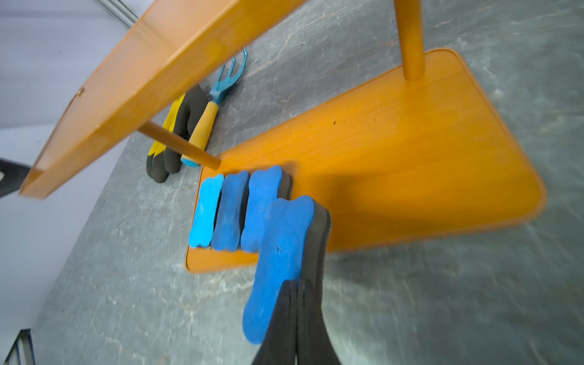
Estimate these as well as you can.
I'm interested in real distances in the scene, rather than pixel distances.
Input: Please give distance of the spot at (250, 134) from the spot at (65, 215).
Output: 51.4 centimeters
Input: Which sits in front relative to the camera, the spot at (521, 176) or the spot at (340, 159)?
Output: the spot at (521, 176)
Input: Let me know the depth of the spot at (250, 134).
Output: 27.2 centimeters
